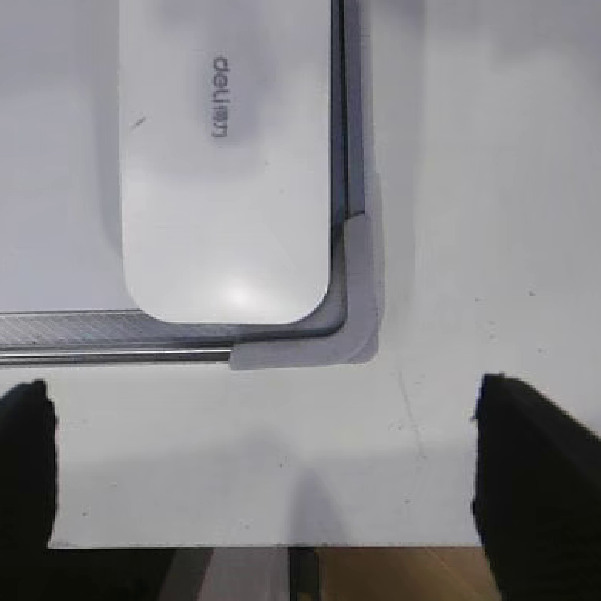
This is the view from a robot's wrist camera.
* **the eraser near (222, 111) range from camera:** 8 inches
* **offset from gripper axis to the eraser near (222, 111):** left by 0 inches, up by 1 inch
